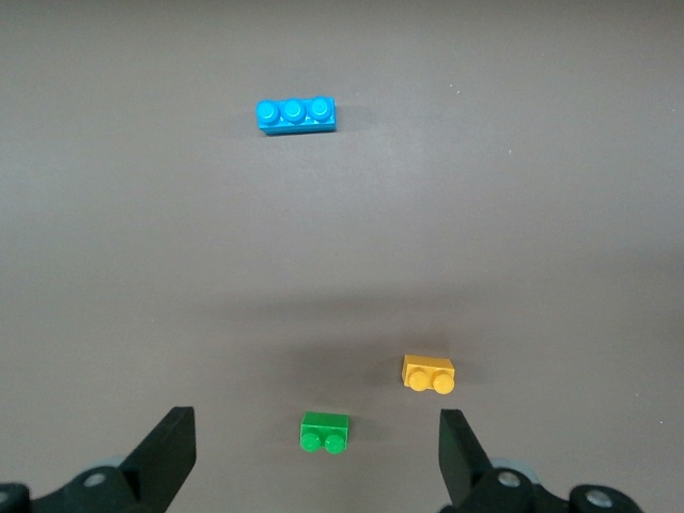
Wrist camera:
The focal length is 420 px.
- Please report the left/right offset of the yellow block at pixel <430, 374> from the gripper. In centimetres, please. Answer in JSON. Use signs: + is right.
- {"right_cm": 12}
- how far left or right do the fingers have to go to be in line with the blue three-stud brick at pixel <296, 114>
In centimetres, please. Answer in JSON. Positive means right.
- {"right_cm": -5}
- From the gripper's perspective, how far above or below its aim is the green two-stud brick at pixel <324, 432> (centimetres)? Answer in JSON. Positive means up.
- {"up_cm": -20}
